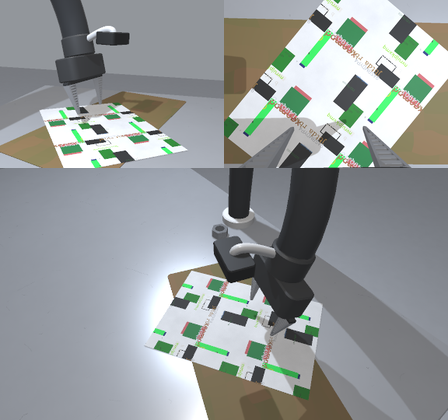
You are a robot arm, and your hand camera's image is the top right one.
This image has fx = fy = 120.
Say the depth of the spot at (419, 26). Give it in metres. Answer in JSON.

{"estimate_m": 0.167}

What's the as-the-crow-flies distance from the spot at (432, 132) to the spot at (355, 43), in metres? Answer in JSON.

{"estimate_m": 0.171}

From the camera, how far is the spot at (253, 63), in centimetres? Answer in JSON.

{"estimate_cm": 16.4}

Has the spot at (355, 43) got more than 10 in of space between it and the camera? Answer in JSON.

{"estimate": false}

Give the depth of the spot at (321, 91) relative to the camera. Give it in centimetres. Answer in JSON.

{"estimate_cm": 16.6}

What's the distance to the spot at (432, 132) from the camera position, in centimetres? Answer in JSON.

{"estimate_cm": 17.0}

